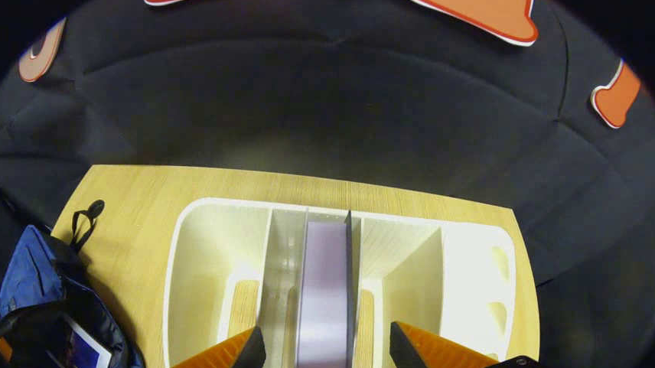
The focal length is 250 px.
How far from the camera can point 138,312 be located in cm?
23.7

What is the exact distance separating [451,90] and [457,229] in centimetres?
16.0

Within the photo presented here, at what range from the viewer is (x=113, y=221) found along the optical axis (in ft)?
1.11

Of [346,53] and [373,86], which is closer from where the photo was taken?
[346,53]

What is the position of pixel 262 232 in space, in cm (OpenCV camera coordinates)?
(-6.4, 5.4, 23.0)

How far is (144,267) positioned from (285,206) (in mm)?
305

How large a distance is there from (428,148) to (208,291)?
0.37m

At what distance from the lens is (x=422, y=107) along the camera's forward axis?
248 millimetres

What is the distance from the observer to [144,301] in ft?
0.83

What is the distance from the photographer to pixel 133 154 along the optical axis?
0.39 metres

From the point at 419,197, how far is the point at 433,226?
0.28 m

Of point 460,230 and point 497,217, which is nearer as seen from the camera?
point 460,230

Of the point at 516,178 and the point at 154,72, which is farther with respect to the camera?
the point at 516,178

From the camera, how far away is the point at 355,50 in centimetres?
19.3

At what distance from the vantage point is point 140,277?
27.9 centimetres

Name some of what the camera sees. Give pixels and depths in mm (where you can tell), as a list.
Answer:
- schoolbag [31, 288]
- white bookshelf [207, 249]: 254 mm
- book [81, 353]

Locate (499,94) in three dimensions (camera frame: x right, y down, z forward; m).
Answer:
(0.182, -0.120, 0.198)

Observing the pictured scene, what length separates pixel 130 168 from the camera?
17.00 inches
